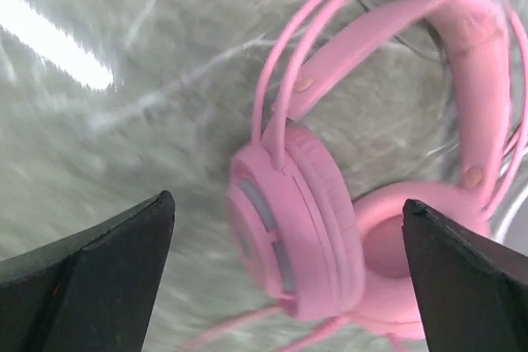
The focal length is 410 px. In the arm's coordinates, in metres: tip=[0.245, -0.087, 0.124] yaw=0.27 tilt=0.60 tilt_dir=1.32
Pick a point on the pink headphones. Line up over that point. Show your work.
Pink headphones: at (299, 230)
Where the gripper would land: (255, 154)
Offset right in the image ≈ 0.012 m
Offset up in the image ≈ -0.026 m
Image right, in the arm's axes = (cos(yaw), sin(yaw)) = (cos(0.27), sin(0.27)) = (0.964, 0.267)
Image up, in the arm's axes = (-sin(yaw), cos(yaw)) = (-0.267, 0.964)
Move = offset right × image right + offset up × image up = 0.012 × (0.964, 0.267) + (-0.026) × (-0.267, 0.964) = (0.019, -0.022) m
Target = tip + move = (0.245, -0.087) + (0.019, -0.022) = (0.264, -0.109) m
Distance to move = √(0.019² + (-0.022)²) = 0.029 m
Already lined up (within 0.02 m)? 0.029 ≥ 0.02, so no
